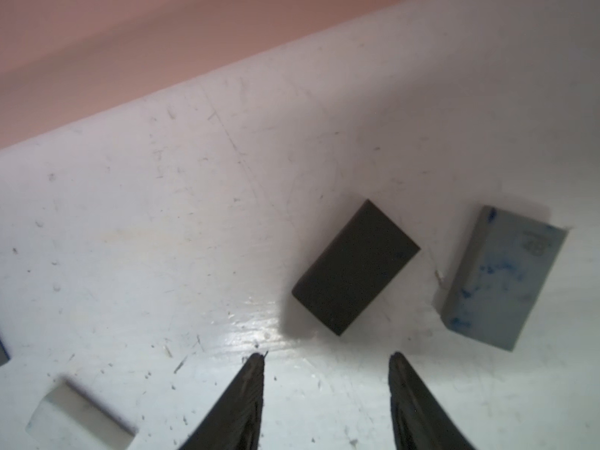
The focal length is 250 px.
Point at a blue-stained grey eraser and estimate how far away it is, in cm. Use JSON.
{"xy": [501, 276], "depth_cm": 8.9}
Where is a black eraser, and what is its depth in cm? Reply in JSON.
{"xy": [355, 269], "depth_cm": 9.7}
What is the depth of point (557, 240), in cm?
8.5
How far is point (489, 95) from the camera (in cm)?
8.7
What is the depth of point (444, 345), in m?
0.10
